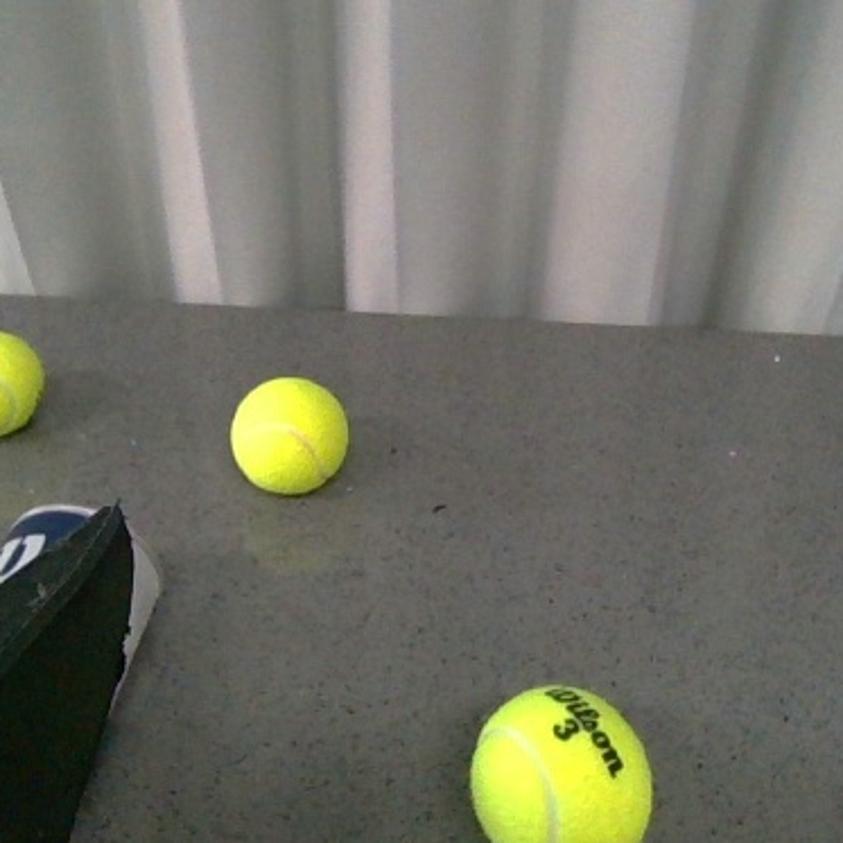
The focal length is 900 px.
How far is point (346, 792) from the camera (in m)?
0.373
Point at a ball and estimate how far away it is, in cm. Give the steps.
Pixel: (559, 778)
Edge pixels: (471, 776), (652, 776)
Span in pixels = 652 - 471 = 181 px
Real span ≈ 6.7 cm
Distance = focal length * real span / span in pixels = 900 * 6.7 / 181 = 33.3 cm
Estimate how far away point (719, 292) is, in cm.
75.2
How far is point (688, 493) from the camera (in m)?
0.545
